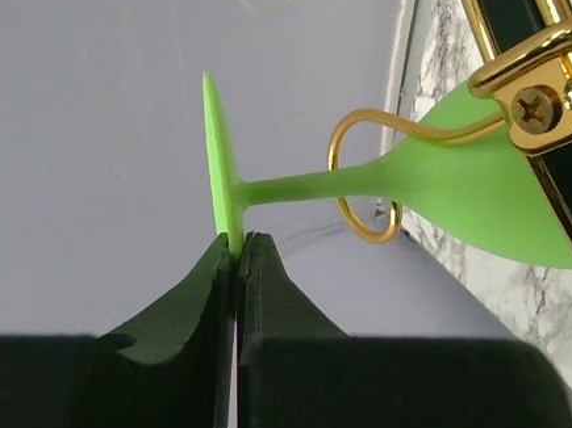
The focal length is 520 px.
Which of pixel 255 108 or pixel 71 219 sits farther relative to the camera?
pixel 255 108

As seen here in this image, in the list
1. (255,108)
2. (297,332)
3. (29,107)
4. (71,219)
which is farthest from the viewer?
(255,108)

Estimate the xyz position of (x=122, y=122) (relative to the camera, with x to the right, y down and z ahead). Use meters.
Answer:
(-0.144, -0.081, 0.446)

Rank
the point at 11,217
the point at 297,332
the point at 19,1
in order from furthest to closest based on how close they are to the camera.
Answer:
the point at 11,217 > the point at 19,1 > the point at 297,332

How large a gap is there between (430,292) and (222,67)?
374 millimetres

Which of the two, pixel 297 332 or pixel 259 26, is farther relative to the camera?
pixel 259 26

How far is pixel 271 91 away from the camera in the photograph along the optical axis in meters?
0.511

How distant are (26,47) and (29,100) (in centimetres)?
4.3

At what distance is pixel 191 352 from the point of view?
0.067 m

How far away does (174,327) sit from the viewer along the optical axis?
82mm

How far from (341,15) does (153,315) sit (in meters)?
0.465

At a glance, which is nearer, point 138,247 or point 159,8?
point 159,8

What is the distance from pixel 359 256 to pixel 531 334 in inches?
8.94

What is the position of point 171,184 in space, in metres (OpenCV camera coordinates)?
(-0.116, -0.030, 0.517)

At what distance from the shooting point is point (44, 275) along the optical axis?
1.636ft

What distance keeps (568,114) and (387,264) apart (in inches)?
23.80

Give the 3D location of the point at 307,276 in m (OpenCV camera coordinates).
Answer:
(0.026, 0.079, 0.663)

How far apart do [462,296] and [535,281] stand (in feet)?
0.455

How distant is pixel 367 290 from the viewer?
64.5 cm

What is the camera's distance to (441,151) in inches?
5.86

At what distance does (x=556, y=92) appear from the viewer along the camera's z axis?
83 mm

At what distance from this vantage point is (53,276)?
50.6 centimetres

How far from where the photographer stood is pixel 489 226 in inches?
5.78
